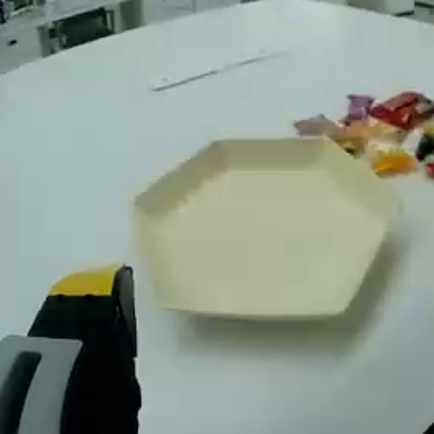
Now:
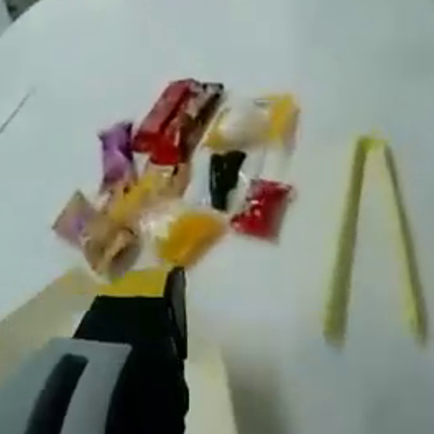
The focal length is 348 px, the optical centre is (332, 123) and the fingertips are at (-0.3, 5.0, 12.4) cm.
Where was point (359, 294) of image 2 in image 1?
out of view
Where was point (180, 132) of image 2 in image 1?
[408, 115]
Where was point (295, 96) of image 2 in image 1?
out of view
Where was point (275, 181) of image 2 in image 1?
out of view
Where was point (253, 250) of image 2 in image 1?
[430, 184]
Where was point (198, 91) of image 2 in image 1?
[424, 101]
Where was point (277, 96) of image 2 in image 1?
out of view
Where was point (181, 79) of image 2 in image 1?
[414, 92]
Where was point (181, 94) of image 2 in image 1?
[413, 99]
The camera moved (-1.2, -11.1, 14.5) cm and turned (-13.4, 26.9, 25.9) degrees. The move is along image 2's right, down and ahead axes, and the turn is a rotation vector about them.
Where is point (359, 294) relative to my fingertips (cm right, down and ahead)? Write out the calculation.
In image 1: out of view, so can't triangulate
Depth by eye ≈ 18.0 cm
Right of the camera ≈ 1.5 cm
Down from the camera ≈ 9.7 cm
From the fingertips = (right, down, depth) − fingertips = (1.5, 9.7, 18.0) − (-0.3, 5.0, 12.4) = (1.8, 4.7, 5.6) cm
If I closed now, would that point be between the fingertips? no
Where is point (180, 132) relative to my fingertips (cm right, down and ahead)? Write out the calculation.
In image 1: (408, 115)
Lens distortion: large, but it has little effect on this depth
Without the rotation = (408, 115) rotated by (13.4, -26.9, -25.9) degrees = (215, 36)
Disparity in y = 36 − 132 = -96 px
Pixels from centre = 36 − 123 = -87 px
Depth = (focal length × move down − pixels from centre × move ahead) ÷ disparity = (348 × (-11.1) − (-87) × 14.5) ÷ (-96) = (-3862.8 − (-1261.5)) ÷ (-96) = -2601.3 ÷ (-96) = 27.1 cm
Right of the camera ≈ -12.7 cm
Down from the camera ≈ 0.8 cm
From the fingertips = (right, down, depth) − fingertips = (-12.7, 0.8, 27.1) − (-0.3, 5.0, 12.4) = (-12.4, -4.2, 14.7) cm
If I closed now, would that point be between the fingertips? no
